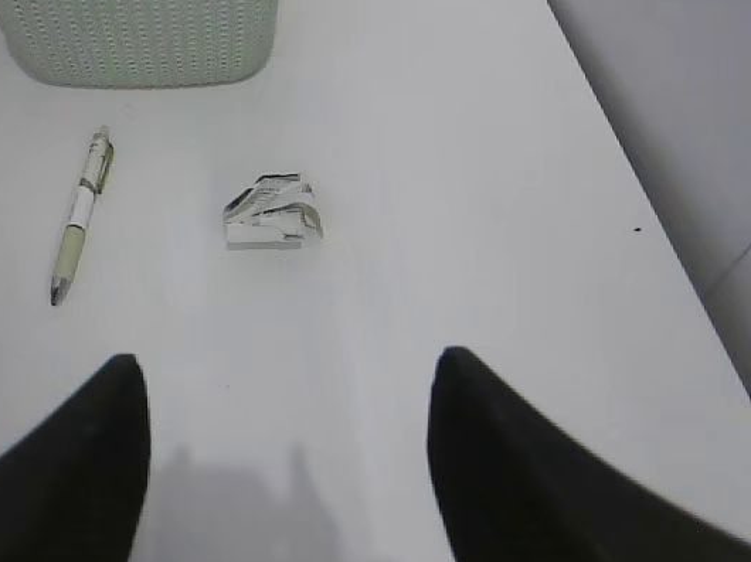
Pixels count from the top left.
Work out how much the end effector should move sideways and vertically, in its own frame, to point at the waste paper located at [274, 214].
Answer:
left by 0.7cm / down by 8.1cm
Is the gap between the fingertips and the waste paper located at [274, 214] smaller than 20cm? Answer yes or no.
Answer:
no
